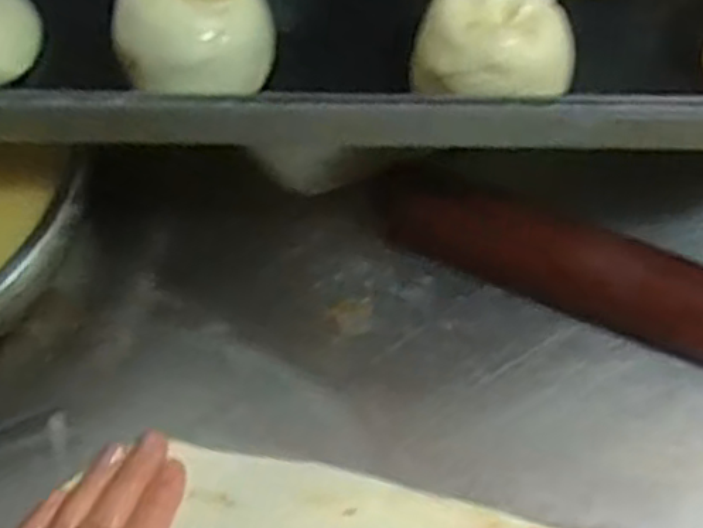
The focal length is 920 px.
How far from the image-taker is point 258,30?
0.399 meters

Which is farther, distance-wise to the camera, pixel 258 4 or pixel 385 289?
pixel 385 289

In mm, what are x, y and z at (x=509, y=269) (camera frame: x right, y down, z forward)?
(82, 3, 471)

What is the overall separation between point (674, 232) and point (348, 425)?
0.193 meters

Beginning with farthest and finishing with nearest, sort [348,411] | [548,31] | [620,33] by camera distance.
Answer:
[348,411] > [620,33] > [548,31]

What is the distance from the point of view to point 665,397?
1.382 ft

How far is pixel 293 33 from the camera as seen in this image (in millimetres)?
693

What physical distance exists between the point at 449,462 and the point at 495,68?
19.1 centimetres

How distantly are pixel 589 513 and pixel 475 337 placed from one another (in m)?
0.104

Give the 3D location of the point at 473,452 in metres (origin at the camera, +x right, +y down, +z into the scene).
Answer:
(0.059, 0.090, 0.443)

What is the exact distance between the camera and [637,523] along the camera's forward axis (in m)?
0.400

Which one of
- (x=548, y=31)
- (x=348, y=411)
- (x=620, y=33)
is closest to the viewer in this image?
(x=548, y=31)

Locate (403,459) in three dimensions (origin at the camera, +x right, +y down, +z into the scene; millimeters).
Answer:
(26, 94, 448)

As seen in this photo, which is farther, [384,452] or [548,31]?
[384,452]

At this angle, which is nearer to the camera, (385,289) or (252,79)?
(252,79)

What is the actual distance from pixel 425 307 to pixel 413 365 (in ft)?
0.101

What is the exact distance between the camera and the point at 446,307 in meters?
0.475

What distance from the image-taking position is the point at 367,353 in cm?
47.3

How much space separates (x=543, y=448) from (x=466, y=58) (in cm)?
18.8

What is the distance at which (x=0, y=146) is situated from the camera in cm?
42.7

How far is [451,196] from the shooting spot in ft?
1.578

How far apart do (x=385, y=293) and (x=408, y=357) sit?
36 millimetres

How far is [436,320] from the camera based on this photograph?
47.4cm
